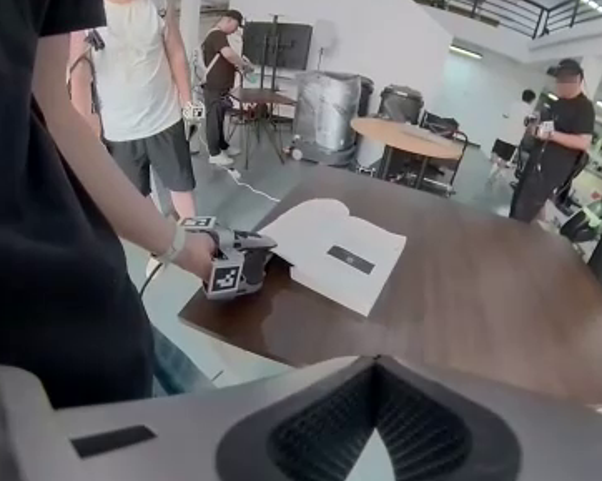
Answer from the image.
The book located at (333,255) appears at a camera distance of 21.9 inches.
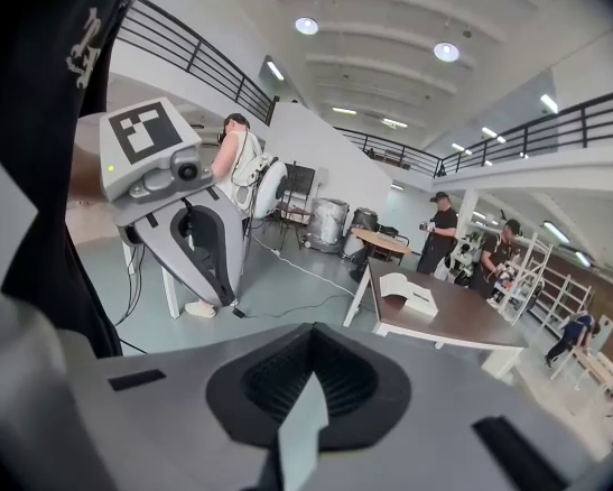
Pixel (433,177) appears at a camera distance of 196.7 inches.
